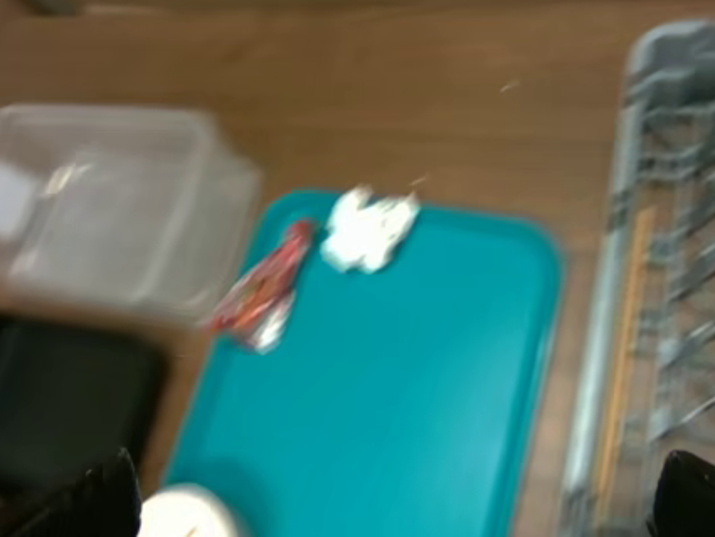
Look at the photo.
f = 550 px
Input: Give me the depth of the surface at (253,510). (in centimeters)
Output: 47.7 cm
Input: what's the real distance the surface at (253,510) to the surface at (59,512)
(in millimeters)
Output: 441 mm
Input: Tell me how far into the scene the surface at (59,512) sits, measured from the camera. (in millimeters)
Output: 76 mm
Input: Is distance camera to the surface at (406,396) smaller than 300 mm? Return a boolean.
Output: false
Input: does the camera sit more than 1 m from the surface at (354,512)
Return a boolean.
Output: false
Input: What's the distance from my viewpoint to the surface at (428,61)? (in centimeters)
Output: 57.2 cm
